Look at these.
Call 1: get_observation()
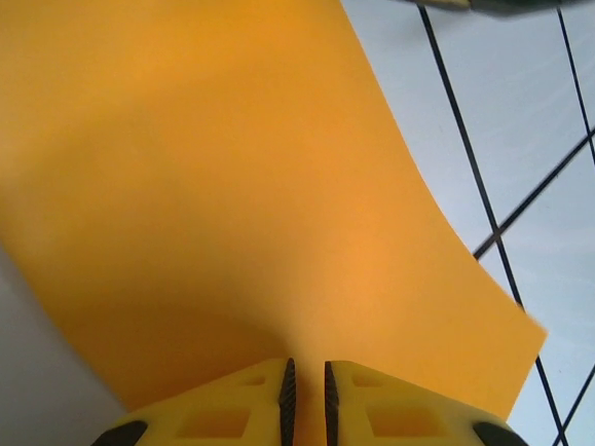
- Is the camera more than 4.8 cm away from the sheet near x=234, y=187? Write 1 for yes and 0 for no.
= 1
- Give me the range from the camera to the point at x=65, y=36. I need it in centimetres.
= 7.3
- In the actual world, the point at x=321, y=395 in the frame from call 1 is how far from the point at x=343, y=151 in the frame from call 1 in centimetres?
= 6.2
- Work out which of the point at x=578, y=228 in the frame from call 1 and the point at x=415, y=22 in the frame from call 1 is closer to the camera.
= point at x=415, y=22 in the frame from call 1
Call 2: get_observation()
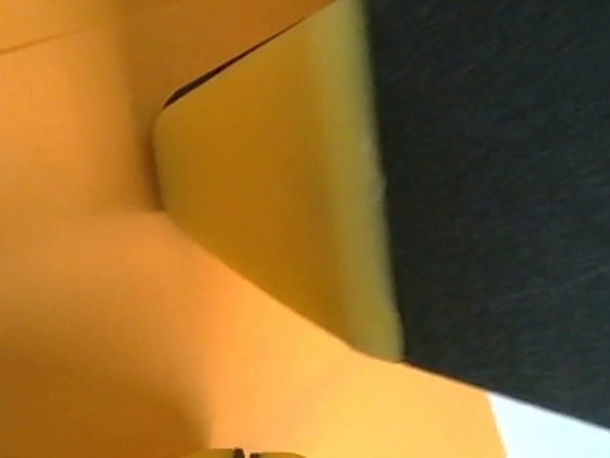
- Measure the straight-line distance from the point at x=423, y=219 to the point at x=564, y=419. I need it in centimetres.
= 10.6
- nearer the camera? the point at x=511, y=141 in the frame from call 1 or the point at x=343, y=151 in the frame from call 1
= point at x=343, y=151 in the frame from call 1
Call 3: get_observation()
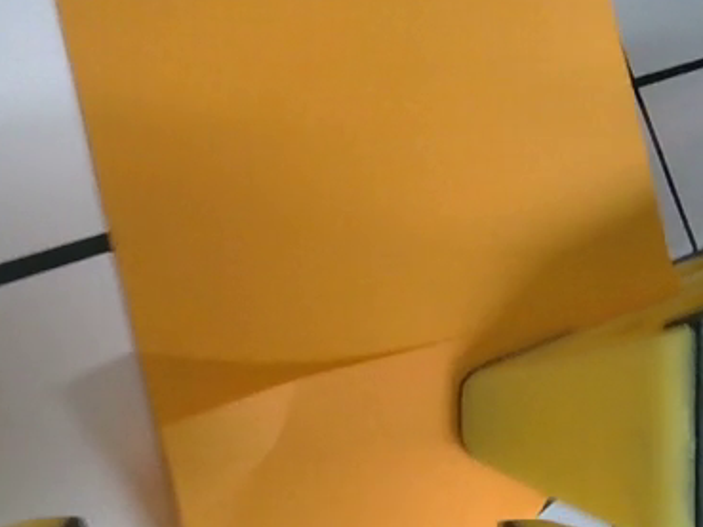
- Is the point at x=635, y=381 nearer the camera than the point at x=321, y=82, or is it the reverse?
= point at x=635, y=381
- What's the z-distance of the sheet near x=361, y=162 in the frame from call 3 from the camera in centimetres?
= 14.2
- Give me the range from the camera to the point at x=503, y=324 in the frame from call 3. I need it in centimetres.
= 14.2
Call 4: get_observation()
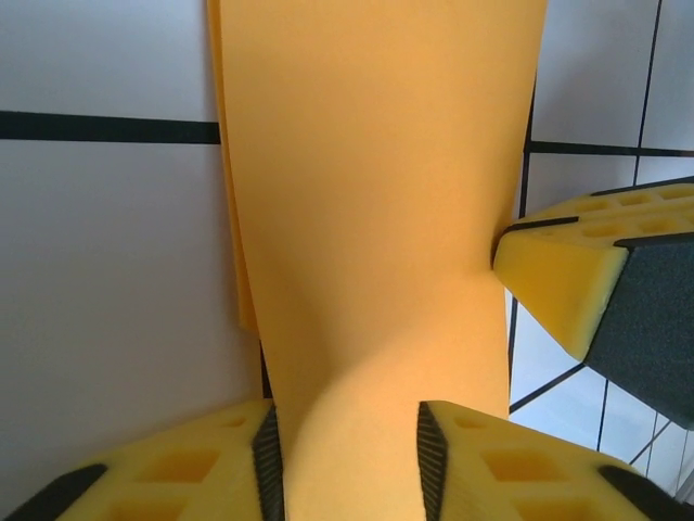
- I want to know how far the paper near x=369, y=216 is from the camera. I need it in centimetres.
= 10.6
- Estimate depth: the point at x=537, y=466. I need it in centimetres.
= 6.8
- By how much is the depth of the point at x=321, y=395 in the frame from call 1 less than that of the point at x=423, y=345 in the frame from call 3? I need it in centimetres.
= 4.1
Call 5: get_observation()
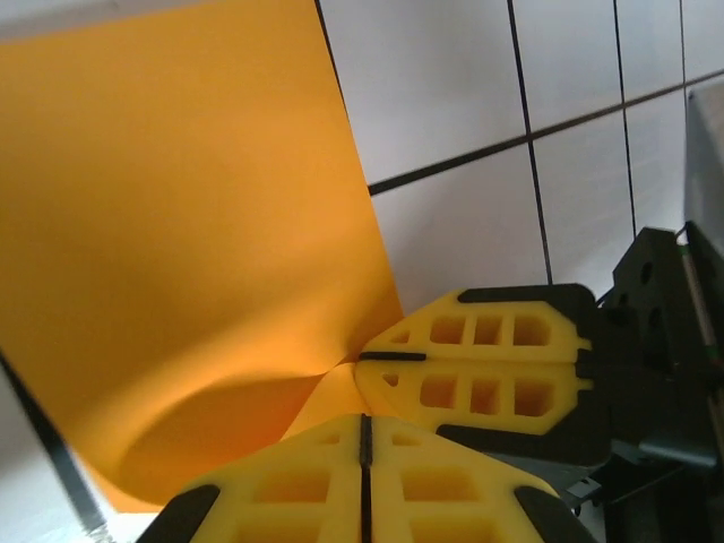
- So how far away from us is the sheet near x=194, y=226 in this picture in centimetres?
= 11.3
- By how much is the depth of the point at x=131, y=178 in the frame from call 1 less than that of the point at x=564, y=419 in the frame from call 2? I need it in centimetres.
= 7.7
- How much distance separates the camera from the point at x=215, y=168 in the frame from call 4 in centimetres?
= 8.1
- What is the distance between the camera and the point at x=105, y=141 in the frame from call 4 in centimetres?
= 6.9
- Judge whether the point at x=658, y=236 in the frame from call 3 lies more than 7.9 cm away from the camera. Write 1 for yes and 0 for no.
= 1
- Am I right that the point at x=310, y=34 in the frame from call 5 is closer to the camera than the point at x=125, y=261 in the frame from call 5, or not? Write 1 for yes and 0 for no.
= 0
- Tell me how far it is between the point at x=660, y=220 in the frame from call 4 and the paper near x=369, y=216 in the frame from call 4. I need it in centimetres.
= 8.0
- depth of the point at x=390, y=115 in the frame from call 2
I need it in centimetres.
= 6.4
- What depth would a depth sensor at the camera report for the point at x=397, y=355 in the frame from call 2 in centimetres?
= 7.1
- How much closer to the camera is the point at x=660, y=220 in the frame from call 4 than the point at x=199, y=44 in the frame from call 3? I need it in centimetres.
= 2.9
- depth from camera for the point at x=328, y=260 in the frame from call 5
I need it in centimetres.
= 13.8
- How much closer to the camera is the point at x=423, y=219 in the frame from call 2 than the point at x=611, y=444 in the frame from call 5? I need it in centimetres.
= 3.4
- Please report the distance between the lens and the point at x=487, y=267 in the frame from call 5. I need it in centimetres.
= 18.7
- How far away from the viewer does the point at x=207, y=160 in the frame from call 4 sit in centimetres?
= 8.0
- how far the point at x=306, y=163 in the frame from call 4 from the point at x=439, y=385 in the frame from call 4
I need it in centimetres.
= 8.2
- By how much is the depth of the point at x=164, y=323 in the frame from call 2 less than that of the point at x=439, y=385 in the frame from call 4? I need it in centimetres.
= 3.7
